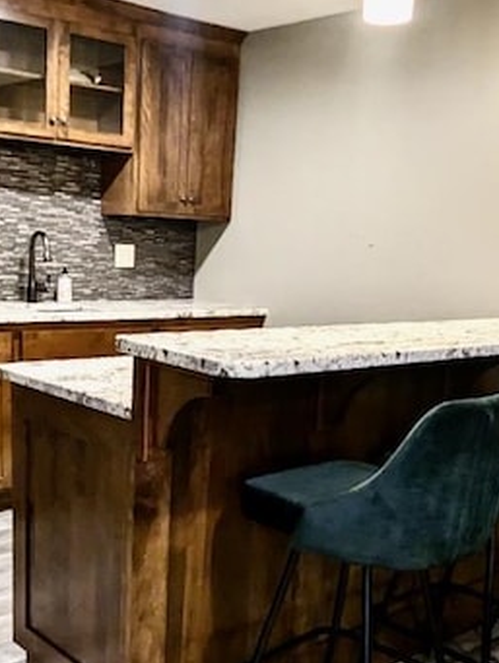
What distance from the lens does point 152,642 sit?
1871 millimetres

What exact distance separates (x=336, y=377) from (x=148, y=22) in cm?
285

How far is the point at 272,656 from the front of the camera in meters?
2.06

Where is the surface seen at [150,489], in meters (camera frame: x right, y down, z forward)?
(-0.22, 0.36, 1.81)

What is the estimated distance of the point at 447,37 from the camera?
387 cm

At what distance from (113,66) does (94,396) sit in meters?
2.87

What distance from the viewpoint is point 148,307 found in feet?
14.5

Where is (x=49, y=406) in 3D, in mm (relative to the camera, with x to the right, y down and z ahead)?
(-518, 197, 2089)

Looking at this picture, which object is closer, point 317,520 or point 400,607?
point 317,520

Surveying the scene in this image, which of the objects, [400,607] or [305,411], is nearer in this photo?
[305,411]

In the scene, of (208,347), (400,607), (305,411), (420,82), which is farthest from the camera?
(420,82)

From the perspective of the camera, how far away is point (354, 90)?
424 centimetres

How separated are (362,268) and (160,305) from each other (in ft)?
3.68

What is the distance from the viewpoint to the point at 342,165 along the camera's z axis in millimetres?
4304

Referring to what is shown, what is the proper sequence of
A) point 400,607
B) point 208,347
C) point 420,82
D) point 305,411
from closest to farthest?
point 208,347, point 305,411, point 400,607, point 420,82

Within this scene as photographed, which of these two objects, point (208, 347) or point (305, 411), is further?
point (305, 411)

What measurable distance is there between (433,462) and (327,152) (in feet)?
9.59

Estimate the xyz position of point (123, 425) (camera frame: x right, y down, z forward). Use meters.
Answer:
(-0.29, 0.22, 1.84)

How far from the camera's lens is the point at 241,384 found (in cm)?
195

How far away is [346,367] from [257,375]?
24 cm

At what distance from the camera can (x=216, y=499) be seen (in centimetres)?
197

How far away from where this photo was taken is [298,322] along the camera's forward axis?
456cm

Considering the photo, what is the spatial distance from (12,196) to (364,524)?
10.3ft
